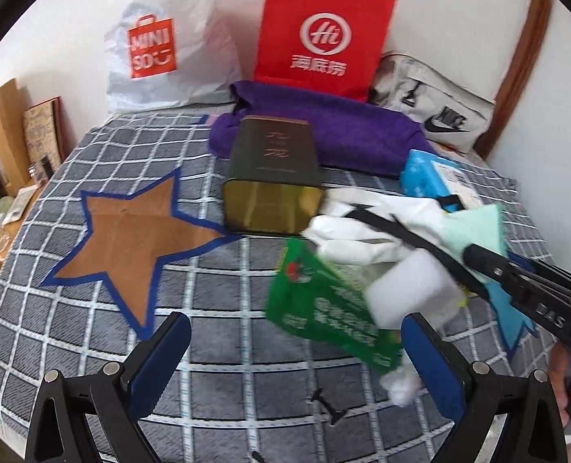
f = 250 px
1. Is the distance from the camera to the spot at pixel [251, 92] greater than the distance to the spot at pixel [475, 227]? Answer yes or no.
yes
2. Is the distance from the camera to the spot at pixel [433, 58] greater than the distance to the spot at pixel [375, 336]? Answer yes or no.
yes
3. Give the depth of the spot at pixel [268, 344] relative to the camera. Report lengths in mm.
162 mm
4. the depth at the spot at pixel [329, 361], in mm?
160 mm
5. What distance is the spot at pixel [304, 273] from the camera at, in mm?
151 mm
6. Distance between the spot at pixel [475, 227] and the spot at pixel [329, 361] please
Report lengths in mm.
163 mm
